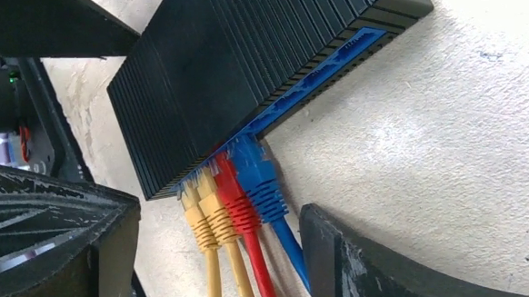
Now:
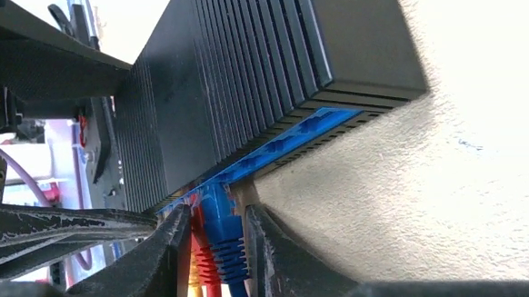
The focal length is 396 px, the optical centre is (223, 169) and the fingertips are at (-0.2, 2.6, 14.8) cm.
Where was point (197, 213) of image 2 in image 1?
[225, 169]
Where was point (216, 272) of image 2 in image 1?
[256, 216]
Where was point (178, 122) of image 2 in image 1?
[201, 84]
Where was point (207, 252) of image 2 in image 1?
[243, 201]
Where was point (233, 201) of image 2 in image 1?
[261, 149]
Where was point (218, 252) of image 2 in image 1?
[257, 194]
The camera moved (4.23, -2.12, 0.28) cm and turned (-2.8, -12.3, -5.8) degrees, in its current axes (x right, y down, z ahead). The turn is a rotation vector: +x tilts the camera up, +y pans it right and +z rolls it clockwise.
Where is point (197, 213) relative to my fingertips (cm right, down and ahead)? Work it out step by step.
In image 1: (225, 169)
Lens distortion: small
Without the rotation = (225, 169) rotated by (2.8, 12.3, 5.8) degrees = (312, 154)
Shift in x = 312 - 197 = 115 px
Pixels from centre = 312 - 223 = 89 px
Depth = (focal length * move right - pixels from centre * move ahead) / shift = (396 * 4.23 - 89 * 0.28) / 115 = (1675.08 - 24.92) / 115 = 1650.16 / 115 = 14.3 cm
Right of the camera = (x - centre x) * depth / focal length = (197 - 223) * 14.3 / 396 = -0.9 cm
Down from the camera = (y - centre y) * depth / focal length = (213 - 169) * 14.3 / 396 = 1.6 cm
From the fingertips = (right, down, depth) - fingertips = (-0.9, 1.6, 14.3) - (-0.2, 2.6, 14.8) = (-0.7, -1.0, -0.5) cm
Between the fingers? yes
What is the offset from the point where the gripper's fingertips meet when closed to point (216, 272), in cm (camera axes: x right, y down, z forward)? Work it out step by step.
In image 1: (256, 216)
Lens distortion: small
Without the rotation = (256, 216) rotated by (2.8, 12.3, 5.8) degrees = (340, 206)
Shift in x = 340 - 216 = 124 px
Pixels from centre = 340 - 223 = 117 px
Depth = (focal length * move right - pixels from centre * move ahead) / shift = (396 * 4.23 - 117 * 0.28) / 124 = (1675.08 - 32.76) / 124 = 1642.32 / 124 = 13.2 cm
Right of the camera = (x - centre x) * depth / focal length = (216 - 223) * 13.2 / 396 = -0.2 cm
Down from the camera = (y - centre y) * depth / focal length = (272 - 169) * 13.2 / 396 = 3.4 cm
From the fingertips = (right, down, depth) - fingertips = (-0.2, 3.4, 13.2) - (-0.2, 2.6, 14.8) = (0.0, 0.8, -1.6) cm
Between the fingers? yes
